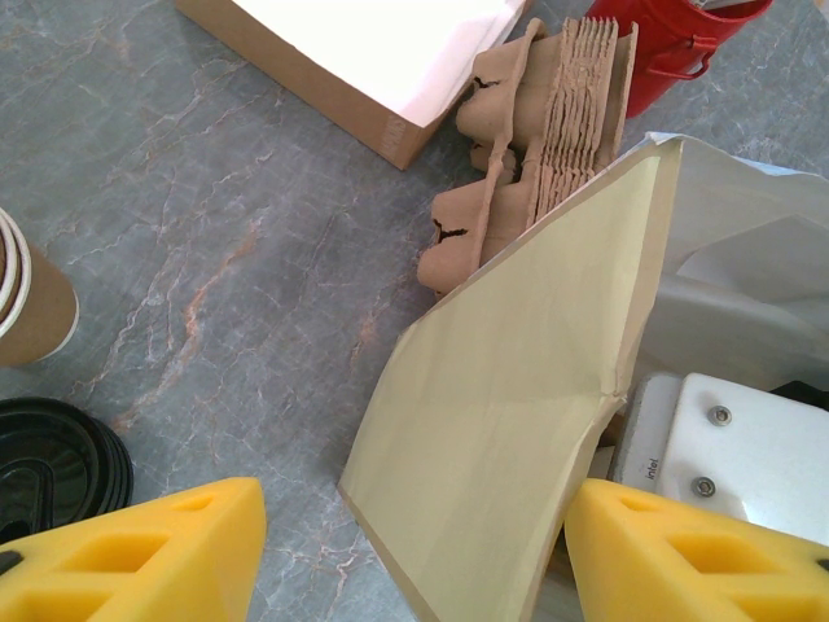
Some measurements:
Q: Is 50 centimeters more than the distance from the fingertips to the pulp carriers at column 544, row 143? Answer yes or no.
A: Yes.
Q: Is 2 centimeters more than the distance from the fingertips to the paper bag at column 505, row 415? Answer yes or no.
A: No.
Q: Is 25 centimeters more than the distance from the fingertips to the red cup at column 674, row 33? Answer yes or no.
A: No.
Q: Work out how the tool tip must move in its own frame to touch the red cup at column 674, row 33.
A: Right 16.8 centimeters, up 9.3 centimeters and forward 31.0 centimeters.
